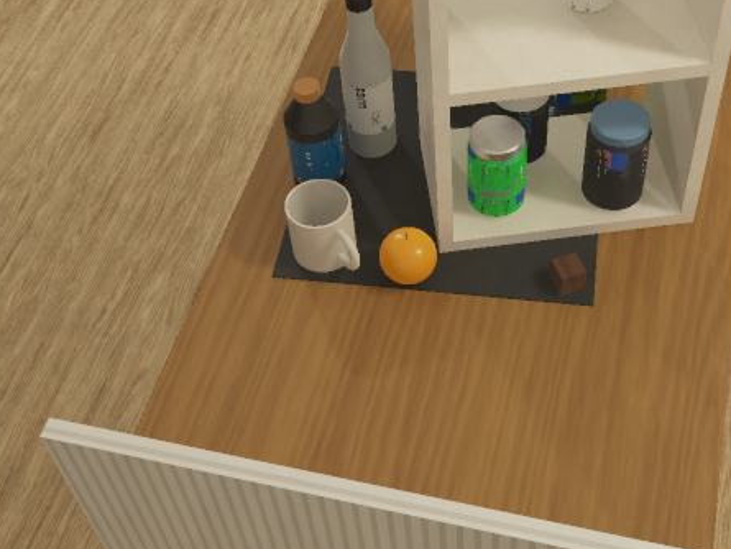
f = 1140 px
The camera is separated from the bottle @ <367, 78> by 1.31 metres.
The camera is separated from the mug @ <322, 240> by 1.27 metres.
The distance between the lens and the cube @ <567, 273> is 1.24 metres.
Between the mug @ <322, 240> and the bottle @ <367, 78>, the distance is 0.20 metres.
Point <64, 22> sits deeper in the scene than point <50, 232>, by 0.43 metres.
The direct distance between point <633, 15> and the cube @ <567, 273> works out to 0.28 metres.
Point <633, 15> appears at a camera distance of 1.18 metres.
